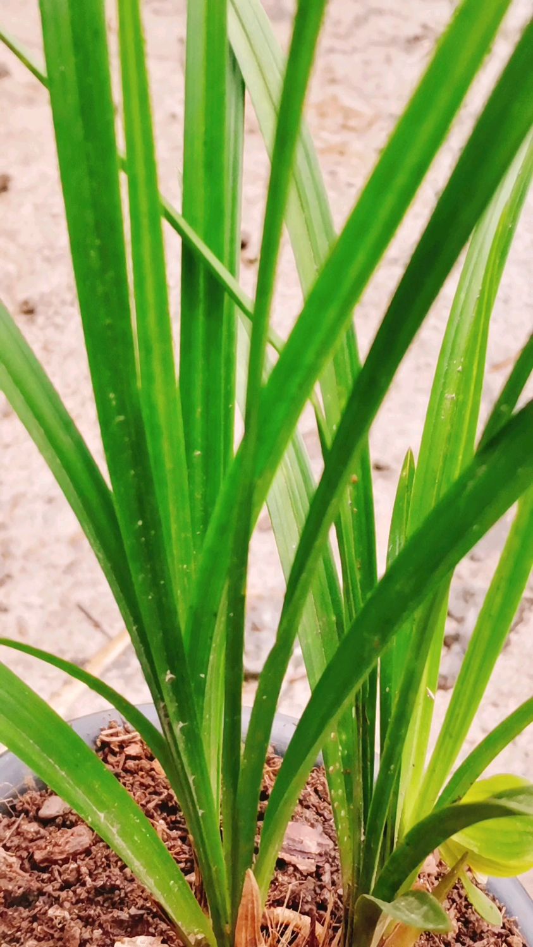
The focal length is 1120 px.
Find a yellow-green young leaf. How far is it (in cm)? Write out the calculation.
Position in the image: (415, 911)
Edge pixels: (361, 896), (449, 920)
Apparent span = sqrt((449 - 361)**2 + (920 - 896)**2) = 91 px
True span ~ 3.0 cm
Depth = focal length * true span / apparent span = 1120 * 3.0 / 91 = 36.9 cm
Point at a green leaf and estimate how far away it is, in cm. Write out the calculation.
Position in the image: (321, 597)
Edge pixels: (245, 324), (348, 873)
Apparent span = sqrt((348 - 245)**2 + (873 - 324)**2) = 559 px
True span ~ 22.1 cm
Depth = focal length * true span / apparent span = 1120 * 22.1 / 559 = 44.3 cm
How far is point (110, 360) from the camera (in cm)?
34.2
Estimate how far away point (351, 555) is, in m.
0.432
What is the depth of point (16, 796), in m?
0.541
